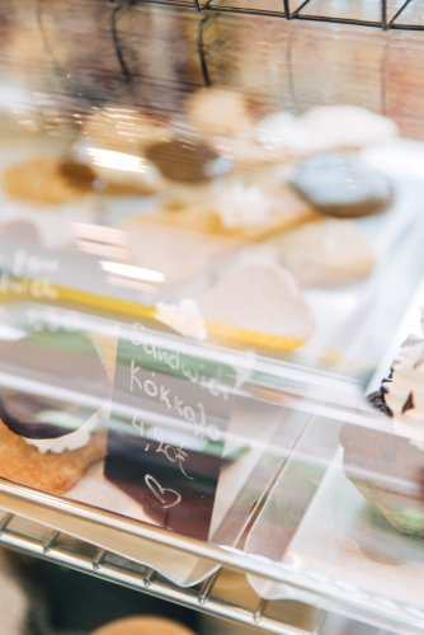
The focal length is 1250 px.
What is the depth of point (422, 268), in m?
1.005
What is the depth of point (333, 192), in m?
1.037
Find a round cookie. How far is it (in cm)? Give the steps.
Position in the image: (343, 186)
Endpoints: (295, 175), (392, 198)
Size in pixels = √((392 − 295)² + (198 − 175)²) = 100 px
True size ≈ 8.3 cm
Distance from the camera = focal length × true size / size in pixels = 1250 × 8.3 / 100 = 103.8 cm
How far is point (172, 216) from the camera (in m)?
1.078
